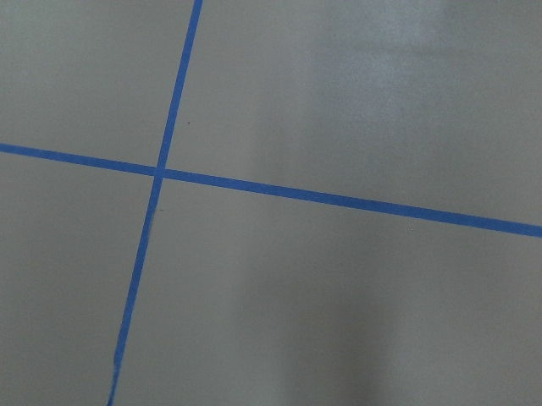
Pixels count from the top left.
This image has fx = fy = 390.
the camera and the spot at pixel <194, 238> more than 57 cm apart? no
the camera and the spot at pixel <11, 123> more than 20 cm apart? yes
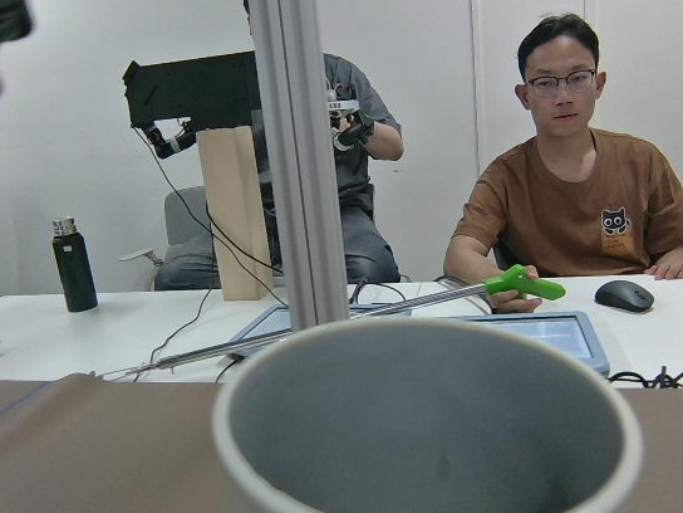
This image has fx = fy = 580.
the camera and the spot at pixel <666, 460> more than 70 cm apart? no
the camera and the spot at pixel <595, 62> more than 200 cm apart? no
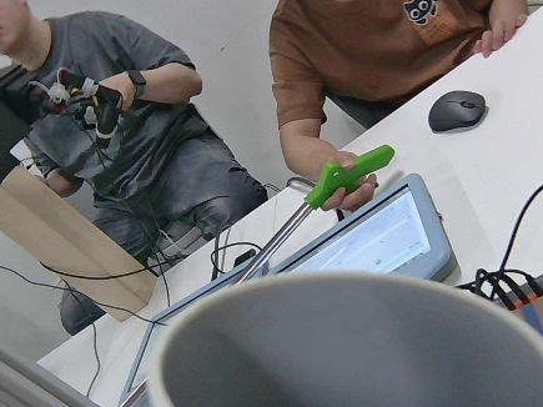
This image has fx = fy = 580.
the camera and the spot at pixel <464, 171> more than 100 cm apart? no
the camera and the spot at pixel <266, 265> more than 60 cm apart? yes
